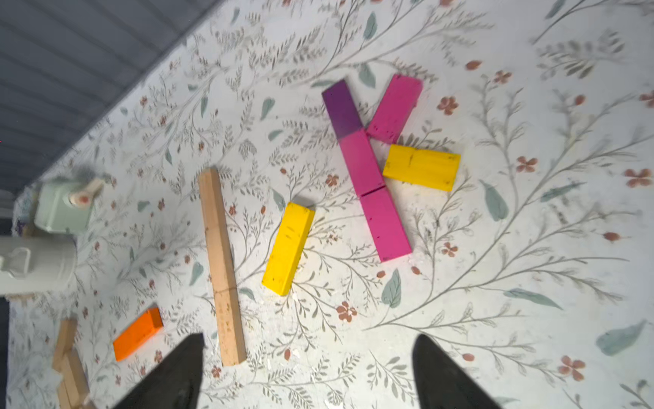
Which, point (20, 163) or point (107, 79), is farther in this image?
point (20, 163)

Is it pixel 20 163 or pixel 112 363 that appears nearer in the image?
pixel 112 363

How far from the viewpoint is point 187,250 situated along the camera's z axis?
1.141ft

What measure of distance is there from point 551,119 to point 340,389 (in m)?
0.28

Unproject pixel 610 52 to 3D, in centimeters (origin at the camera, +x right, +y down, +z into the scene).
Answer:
(21.6, -10.8, 21.1)

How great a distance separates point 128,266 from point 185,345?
16.29 inches

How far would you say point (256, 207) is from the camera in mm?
314

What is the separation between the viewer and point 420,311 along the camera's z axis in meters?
0.23

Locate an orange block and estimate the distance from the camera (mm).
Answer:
(137,333), 341 mm

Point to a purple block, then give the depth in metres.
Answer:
(341, 108), 0.274 metres

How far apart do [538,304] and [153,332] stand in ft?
1.42

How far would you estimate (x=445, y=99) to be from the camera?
0.821 ft

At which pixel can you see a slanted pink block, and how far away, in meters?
(394, 108), 0.253 meters

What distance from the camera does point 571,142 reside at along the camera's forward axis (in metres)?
0.21

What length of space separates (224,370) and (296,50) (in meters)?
0.38

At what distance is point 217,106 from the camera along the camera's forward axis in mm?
366

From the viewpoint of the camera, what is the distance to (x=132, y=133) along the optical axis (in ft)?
1.44

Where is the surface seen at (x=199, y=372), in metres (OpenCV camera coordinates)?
(-0.047, 0.058, 0.092)

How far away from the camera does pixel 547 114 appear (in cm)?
22.0

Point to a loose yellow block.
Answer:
[287,248]

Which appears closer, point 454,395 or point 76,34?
point 454,395
